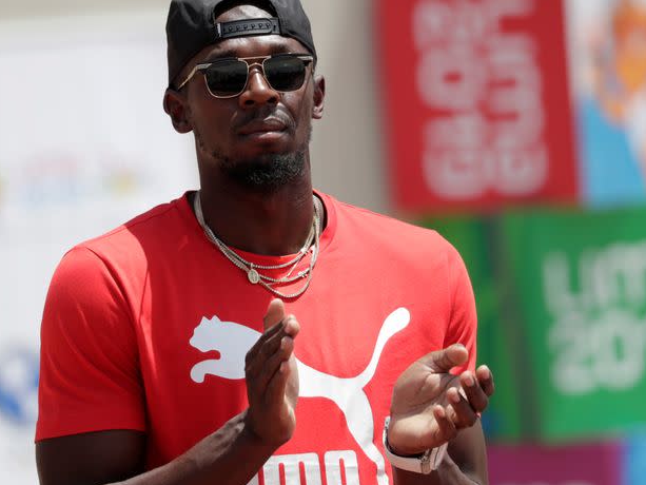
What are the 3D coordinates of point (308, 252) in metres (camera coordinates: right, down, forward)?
(-0.03, 0.02, 5.19)

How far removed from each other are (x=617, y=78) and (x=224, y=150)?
7.48 metres

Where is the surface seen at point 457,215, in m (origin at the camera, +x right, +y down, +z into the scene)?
(0.57, -0.11, 12.16)

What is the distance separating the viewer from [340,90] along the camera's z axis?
12185 mm

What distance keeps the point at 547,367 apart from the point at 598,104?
1.17m

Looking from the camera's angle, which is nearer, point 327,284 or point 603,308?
point 327,284

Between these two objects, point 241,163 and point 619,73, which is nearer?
point 241,163

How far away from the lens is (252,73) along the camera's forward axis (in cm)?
498

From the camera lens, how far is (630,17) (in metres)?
12.4

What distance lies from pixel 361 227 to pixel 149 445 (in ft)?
2.49

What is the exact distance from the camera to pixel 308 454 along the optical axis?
15.7ft

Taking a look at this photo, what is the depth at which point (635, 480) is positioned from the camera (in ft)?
40.9

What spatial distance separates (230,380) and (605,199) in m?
7.68

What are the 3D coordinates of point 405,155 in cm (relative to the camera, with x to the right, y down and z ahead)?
(35, -37, 1213)

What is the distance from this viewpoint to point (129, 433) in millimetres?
4711

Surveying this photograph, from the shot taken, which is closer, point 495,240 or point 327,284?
point 327,284

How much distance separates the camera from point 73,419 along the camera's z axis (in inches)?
185

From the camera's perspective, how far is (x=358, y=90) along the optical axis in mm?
12240

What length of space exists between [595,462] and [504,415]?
1.51 feet

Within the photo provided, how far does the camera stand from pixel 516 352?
1213 centimetres

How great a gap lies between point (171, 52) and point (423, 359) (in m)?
0.84
